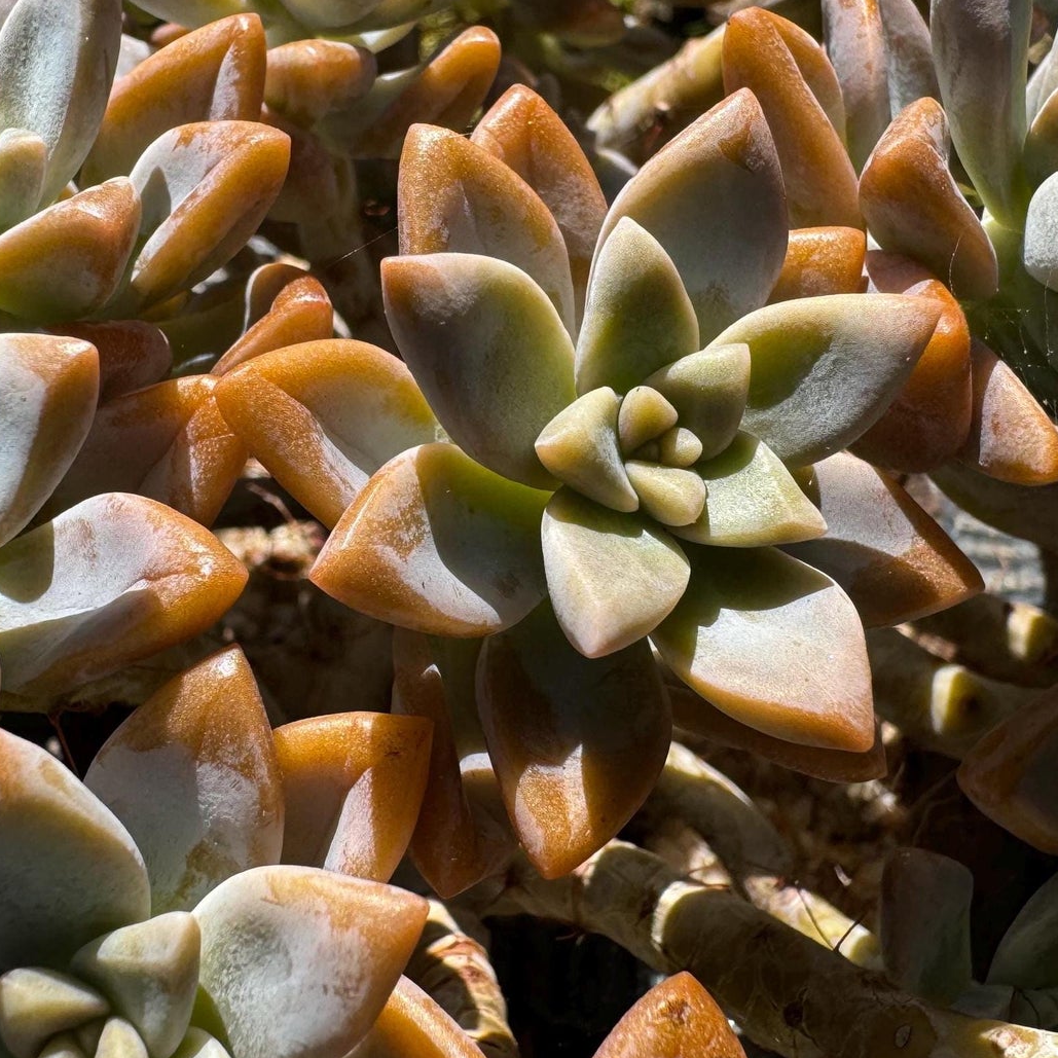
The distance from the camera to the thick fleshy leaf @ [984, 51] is 26 centimetres.
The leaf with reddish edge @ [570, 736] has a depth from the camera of 25 centimetres.
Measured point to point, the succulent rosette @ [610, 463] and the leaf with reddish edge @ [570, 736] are 3 centimetres apart.
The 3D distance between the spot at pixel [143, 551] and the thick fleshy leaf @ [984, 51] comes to 12 centimetres.
